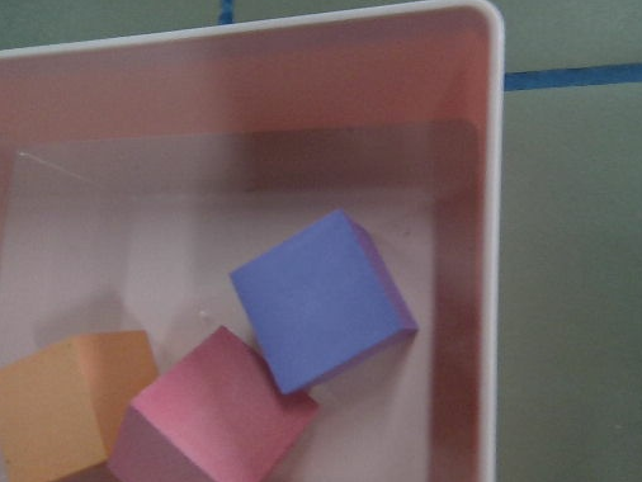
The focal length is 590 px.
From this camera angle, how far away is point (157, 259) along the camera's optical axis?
35.6 centimetres

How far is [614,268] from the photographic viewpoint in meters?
0.28

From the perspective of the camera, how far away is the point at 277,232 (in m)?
0.34

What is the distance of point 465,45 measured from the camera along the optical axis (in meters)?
0.24

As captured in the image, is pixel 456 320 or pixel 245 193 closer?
pixel 456 320

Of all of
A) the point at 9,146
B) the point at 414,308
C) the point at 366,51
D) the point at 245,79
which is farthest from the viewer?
the point at 9,146

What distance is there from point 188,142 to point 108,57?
9.2 centimetres

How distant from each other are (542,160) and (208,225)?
0.19 m

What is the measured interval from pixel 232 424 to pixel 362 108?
0.558 ft

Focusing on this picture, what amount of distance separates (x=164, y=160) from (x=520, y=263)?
0.22m

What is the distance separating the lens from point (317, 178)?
334mm

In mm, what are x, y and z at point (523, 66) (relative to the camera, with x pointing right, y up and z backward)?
(109, 94, -312)

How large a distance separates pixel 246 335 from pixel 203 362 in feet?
0.20

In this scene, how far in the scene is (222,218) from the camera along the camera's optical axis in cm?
34.8

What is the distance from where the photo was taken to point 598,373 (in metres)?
0.28

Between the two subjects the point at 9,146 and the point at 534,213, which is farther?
the point at 9,146

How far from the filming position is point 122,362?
32.0cm

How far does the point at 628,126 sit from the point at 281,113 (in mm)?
181

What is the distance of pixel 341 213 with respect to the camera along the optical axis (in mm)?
263

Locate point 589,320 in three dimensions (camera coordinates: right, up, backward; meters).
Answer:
(0.133, -0.039, -0.285)

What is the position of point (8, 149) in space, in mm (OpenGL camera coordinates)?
(-205, 60, -393)

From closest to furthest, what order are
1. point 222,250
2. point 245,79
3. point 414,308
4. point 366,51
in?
1. point 366,51
2. point 245,79
3. point 414,308
4. point 222,250

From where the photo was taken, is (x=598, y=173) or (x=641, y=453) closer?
(x=641, y=453)
